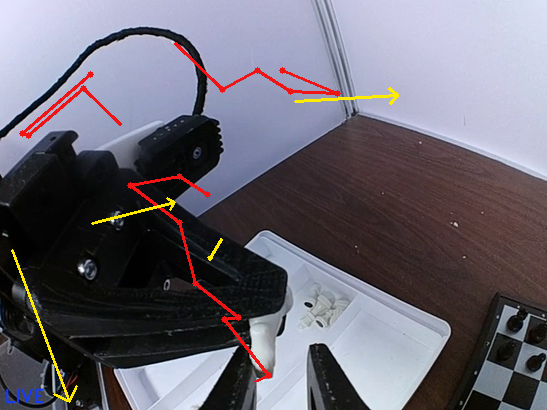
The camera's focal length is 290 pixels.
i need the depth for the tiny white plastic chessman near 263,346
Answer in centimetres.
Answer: That's 8.2 centimetres.
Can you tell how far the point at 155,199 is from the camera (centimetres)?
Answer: About 10.1 centimetres.
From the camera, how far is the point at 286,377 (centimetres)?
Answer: Its depth is about 26.6 centimetres.
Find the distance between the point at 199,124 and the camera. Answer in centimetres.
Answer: About 15.7 centimetres.
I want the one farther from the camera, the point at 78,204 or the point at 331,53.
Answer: The point at 331,53 is further away.
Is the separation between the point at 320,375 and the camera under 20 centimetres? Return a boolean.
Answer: True
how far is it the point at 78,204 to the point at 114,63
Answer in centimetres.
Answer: 43.6 centimetres
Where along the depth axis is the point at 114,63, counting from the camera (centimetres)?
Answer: Looks like 39.5 centimetres.
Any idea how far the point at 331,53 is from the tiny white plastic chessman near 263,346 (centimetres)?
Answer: It's about 67.8 centimetres.
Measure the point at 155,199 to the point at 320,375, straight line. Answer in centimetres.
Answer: About 8.2 centimetres.
